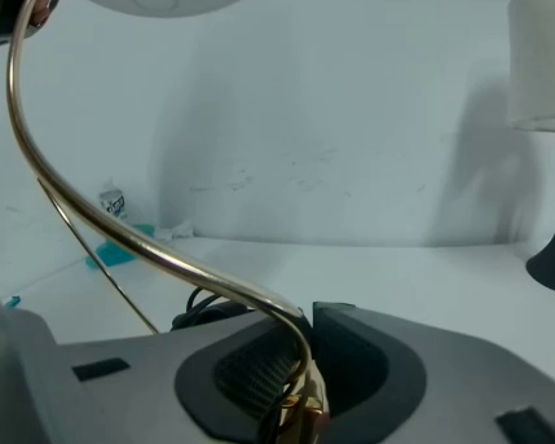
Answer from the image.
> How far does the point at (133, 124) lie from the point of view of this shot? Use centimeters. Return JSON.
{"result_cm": 51.2}
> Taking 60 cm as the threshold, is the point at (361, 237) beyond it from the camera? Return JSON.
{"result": false}
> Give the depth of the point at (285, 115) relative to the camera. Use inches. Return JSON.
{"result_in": 12.6}
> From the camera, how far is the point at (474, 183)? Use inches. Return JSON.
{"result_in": 8.6}
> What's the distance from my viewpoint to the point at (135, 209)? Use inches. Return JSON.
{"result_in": 20.2}
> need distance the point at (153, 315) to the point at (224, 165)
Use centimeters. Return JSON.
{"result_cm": 30.4}
